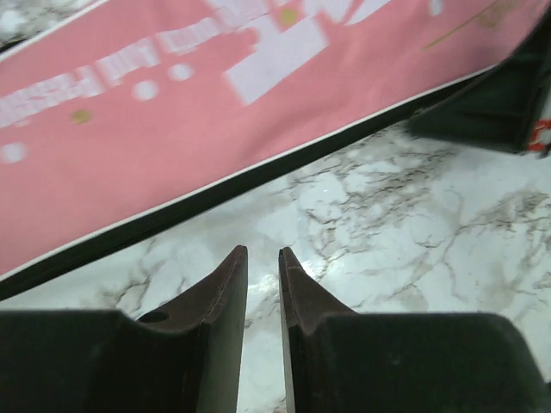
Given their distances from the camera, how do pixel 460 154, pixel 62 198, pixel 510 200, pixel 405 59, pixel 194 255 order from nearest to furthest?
pixel 62 198 < pixel 194 255 < pixel 405 59 < pixel 460 154 < pixel 510 200

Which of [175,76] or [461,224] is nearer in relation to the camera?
[175,76]

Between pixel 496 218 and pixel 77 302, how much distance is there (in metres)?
0.379

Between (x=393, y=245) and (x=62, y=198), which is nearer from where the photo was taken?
(x=62, y=198)

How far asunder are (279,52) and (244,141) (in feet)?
0.217

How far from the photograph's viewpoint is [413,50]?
0.272 m

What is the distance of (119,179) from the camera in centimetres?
21.0

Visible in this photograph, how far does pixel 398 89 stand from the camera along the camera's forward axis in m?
0.271

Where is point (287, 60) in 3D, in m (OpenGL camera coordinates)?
(0.006, 0.103, -0.230)

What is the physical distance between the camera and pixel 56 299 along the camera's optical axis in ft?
0.710

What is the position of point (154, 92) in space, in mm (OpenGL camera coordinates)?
(-76, 73, -208)

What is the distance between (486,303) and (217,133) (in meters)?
0.316

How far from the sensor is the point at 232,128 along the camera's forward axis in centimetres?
22.0

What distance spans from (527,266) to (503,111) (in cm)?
20.5

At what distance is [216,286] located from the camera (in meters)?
0.098

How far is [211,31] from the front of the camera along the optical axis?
21.4cm

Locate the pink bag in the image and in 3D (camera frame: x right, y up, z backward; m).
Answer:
(172,112), at (-0.066, 0.062, -0.210)

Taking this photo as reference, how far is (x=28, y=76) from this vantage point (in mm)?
202
